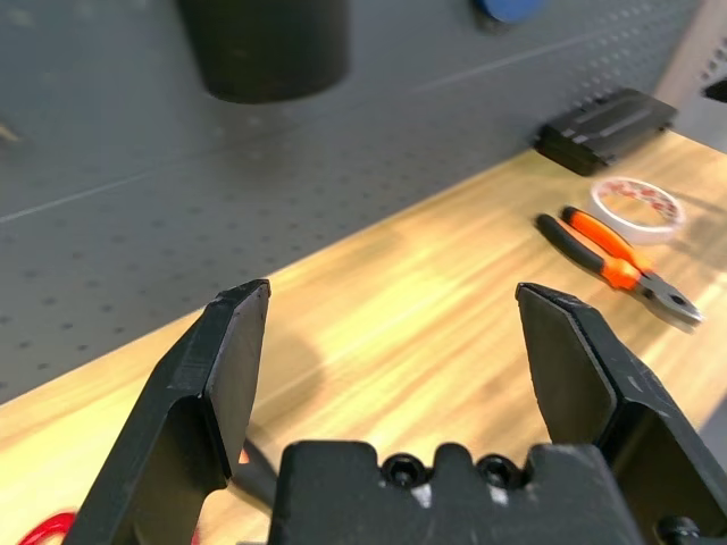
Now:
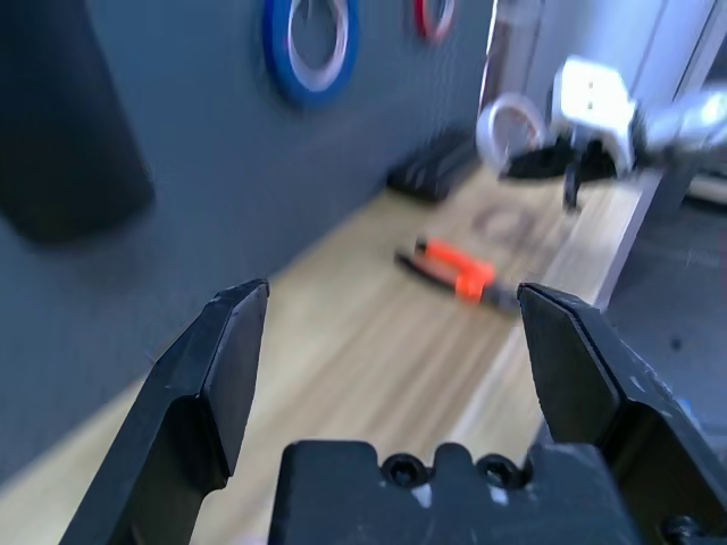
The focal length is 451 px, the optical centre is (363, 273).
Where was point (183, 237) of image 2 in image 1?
[329, 145]
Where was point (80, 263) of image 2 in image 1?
[228, 147]
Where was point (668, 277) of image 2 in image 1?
out of view
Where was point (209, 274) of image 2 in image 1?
[343, 191]
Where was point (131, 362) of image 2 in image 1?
[250, 263]
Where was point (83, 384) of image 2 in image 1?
[204, 273]
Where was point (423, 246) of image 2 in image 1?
[572, 214]
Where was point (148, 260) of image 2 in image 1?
[290, 161]
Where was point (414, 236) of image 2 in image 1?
[560, 203]
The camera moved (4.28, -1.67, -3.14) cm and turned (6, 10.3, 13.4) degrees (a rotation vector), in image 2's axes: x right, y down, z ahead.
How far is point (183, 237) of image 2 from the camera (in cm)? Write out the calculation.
In image 1: (329, 145)
Lens distortion: small
Without the rotation = (329, 145) rotated by (-6, -10.3, -13.4) degrees = (224, 212)
Parallax in x = 224 − 183 = 41 px
Pixels from centre = 224 − 363 = -139 px
Depth = (focal length × move right − pixels from centre × move ahead) ÷ parallax = (451 × 4.28 − (-139) × (-3.14)) ÷ 41 = (1930.28 − 436.46) ÷ 41 = 1493.82 ÷ 41 = 36.4 cm
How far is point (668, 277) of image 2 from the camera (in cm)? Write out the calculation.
In image 1: out of view, so can't triangulate
Depth ≈ 137.3 cm
